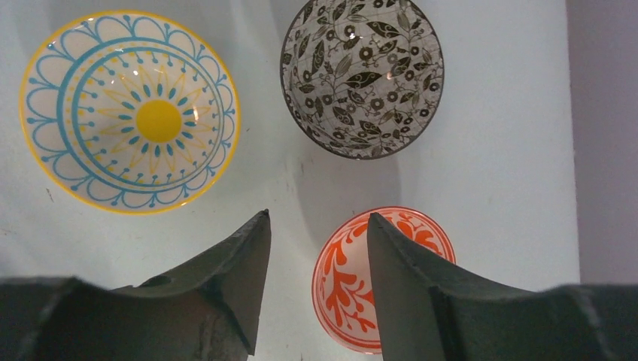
Q1. Are the gripper and the red-patterned bowl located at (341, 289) aligned to within 4.6 centimetres?
A1. Nope.

